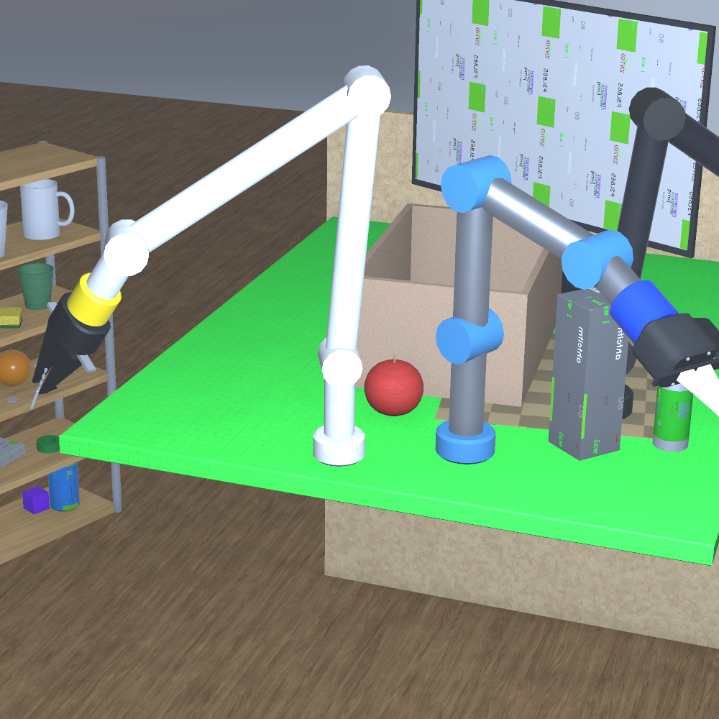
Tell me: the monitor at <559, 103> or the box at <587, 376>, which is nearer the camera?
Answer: The closer one is the box.
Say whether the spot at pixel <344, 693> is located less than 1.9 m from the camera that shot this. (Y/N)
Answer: N
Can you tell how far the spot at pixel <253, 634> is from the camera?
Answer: About 3.25 m.
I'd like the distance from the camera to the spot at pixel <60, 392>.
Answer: 3.50 m from the camera.
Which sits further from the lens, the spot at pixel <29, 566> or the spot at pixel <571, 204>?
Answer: The spot at pixel <29, 566>, it's more distant.
